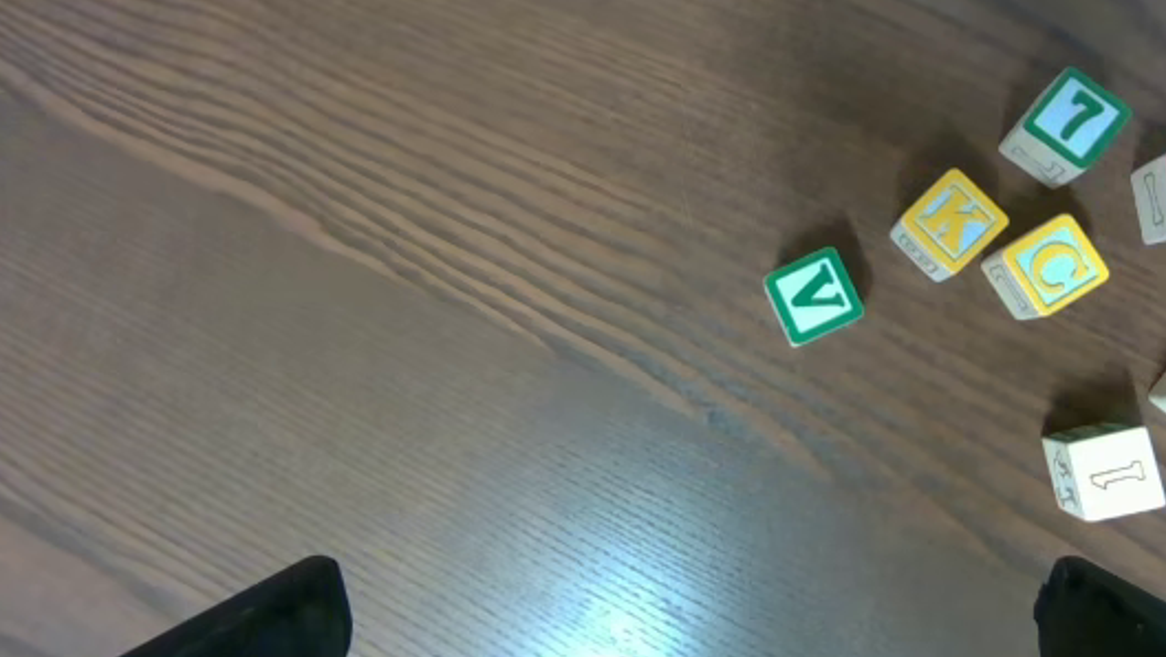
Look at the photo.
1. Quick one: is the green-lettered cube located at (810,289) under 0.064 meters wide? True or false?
true
